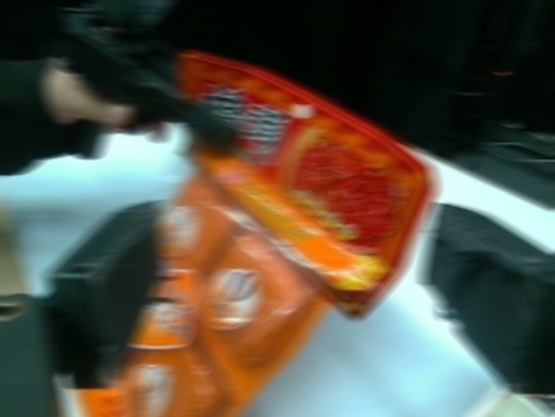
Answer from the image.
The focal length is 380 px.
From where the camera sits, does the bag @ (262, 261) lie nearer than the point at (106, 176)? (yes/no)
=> yes
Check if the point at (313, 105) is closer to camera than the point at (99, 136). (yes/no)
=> yes
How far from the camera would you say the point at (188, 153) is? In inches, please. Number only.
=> 10.7
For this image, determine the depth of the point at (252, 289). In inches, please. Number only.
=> 8.6
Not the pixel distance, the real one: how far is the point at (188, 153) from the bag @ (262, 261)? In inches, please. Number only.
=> 4.1
